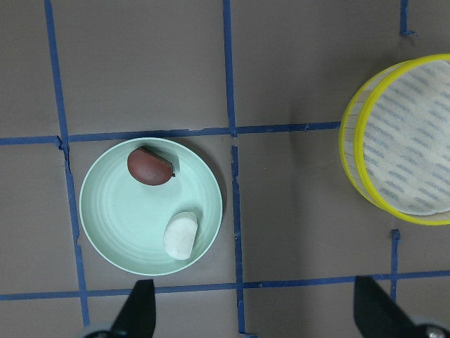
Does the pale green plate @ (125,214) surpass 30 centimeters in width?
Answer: no
